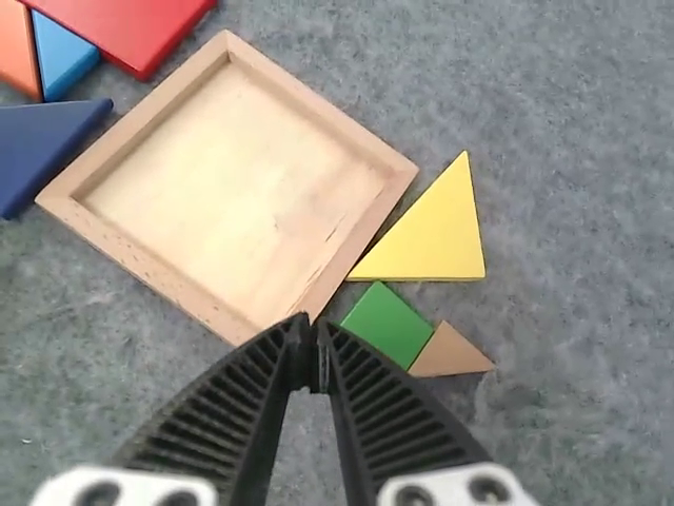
- How far does the yellow triangle at <431, 238> lie from the point of view of this shot?
- Roughly 23.0 centimeters.
- How far does the spot at pixel <10, 409> lie from the point of view of this shot?
- Roughly 17.6 centimeters.
- How far does the spot at pixel <394, 308> lie from the point of view of this shot?
- Roughly 21.3 centimeters.
- How far does the spot at pixel <97, 17> lie from the point of view of this shot?
- Roughly 22.1 centimeters.
- How far does the spot at pixel <33, 190> lie from the point of view of this shot?
- Roughly 19.6 centimeters.
- How far does the spot at pixel <159, 183> lie from the point of view of this shot?
- Roughly 21.1 centimeters.
- Camera-to-spot at pixel <30, 261> range?
- 19.2 centimeters or so.
